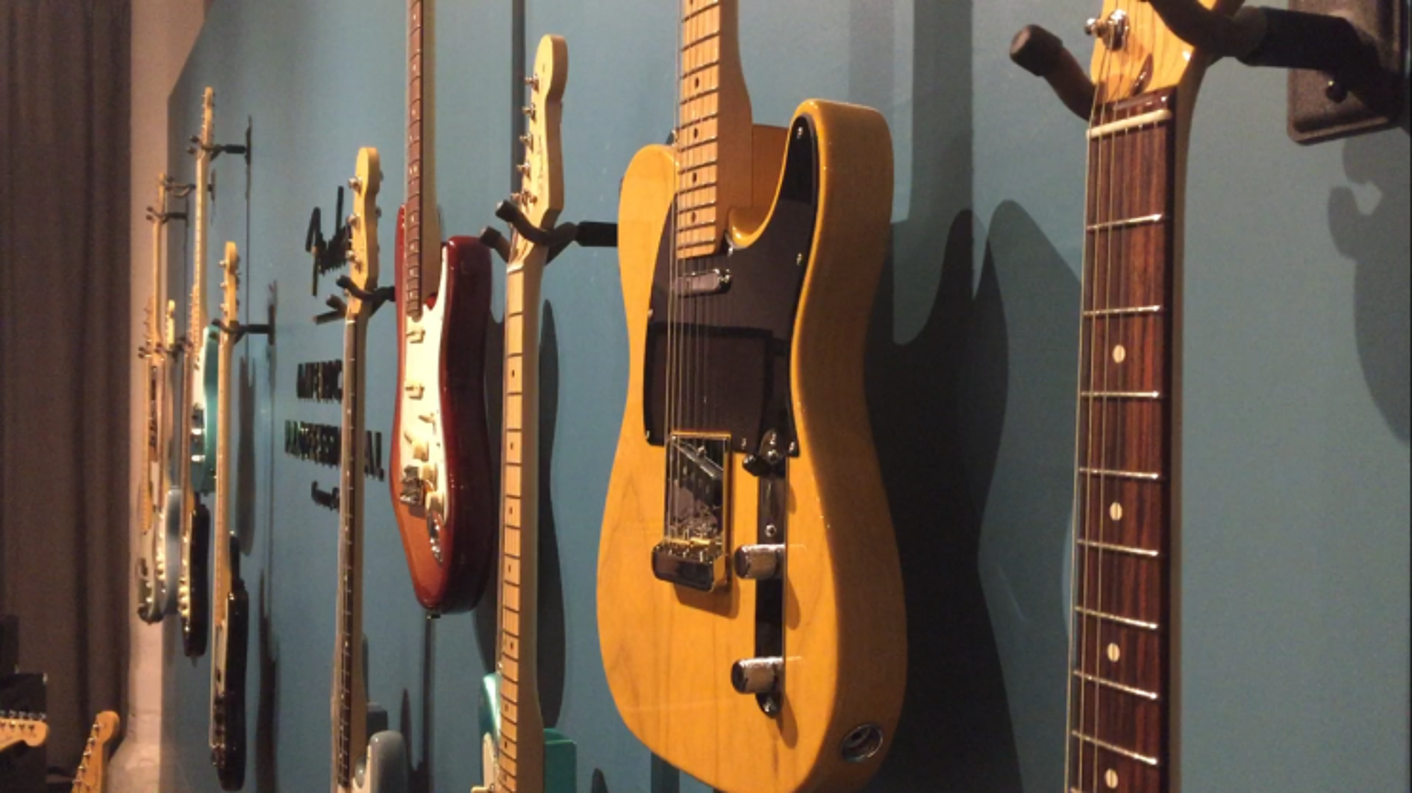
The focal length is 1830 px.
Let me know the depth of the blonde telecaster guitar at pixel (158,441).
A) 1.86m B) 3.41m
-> B) 3.41m
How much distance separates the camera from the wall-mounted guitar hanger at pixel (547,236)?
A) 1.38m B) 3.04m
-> A) 1.38m
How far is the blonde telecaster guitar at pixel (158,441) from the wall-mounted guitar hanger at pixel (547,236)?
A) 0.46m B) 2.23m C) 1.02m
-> B) 2.23m
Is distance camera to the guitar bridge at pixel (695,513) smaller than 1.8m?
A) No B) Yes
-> B) Yes
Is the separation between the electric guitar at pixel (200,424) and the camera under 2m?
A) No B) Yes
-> A) No
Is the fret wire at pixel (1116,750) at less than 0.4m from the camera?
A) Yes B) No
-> B) No
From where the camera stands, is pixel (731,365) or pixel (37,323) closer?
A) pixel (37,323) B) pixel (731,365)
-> B) pixel (731,365)
